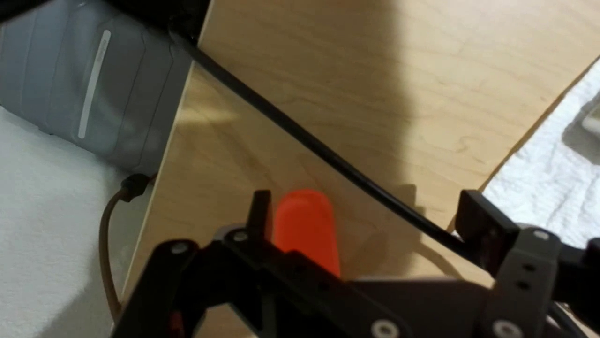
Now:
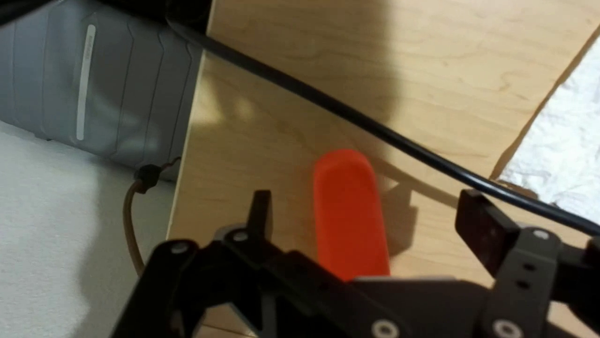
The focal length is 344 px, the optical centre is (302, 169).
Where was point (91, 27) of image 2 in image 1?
[106, 32]
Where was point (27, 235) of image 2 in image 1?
[13, 226]
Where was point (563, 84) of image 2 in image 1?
[517, 153]
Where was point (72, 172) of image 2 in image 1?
[68, 168]
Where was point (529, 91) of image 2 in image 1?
[486, 156]
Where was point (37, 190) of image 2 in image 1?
[31, 183]
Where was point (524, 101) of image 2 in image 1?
[481, 164]
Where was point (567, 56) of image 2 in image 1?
[522, 127]
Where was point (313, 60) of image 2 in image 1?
[285, 104]
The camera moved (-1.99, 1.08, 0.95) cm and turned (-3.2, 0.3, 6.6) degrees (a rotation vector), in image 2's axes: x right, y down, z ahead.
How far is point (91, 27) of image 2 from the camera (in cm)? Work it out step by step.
Same point in image 1: (106, 32)
Lens distortion: small
Corrected for the turn = (106, 32) rotated by (3.2, -0.3, -6.6) degrees = (83, 33)
Parallax in x = 83 - 91 = -8 px, too small to triangulate
Depth by eye ≈ 67.4 cm
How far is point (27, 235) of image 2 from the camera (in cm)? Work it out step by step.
Same point in image 1: (13, 226)
Lens distortion: small
Corrected for the turn = (13, 226) rotated by (3.2, -0.3, -6.6) degrees = (20, 239)
Parallax in x = 20 - 27 = -7 px, too small to triangulate
Depth by eye ≈ 67.1 cm
